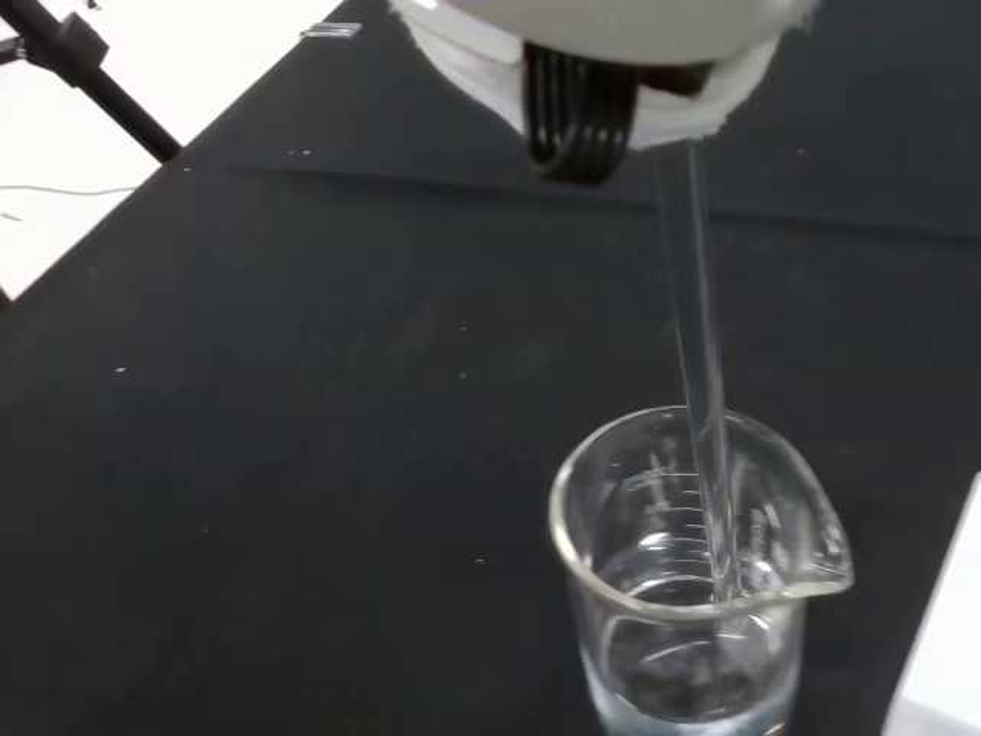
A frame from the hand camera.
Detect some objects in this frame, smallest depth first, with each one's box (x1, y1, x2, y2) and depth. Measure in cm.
clear glass beaker: [549, 406, 854, 736], 26.4 cm
black tripod leg: [0, 0, 181, 163], 59.8 cm

